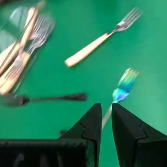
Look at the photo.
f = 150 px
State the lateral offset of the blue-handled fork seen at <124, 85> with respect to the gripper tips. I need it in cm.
6 cm right
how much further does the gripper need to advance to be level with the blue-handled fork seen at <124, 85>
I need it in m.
Around 0.20 m
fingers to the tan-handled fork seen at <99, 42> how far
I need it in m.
Around 0.27 m
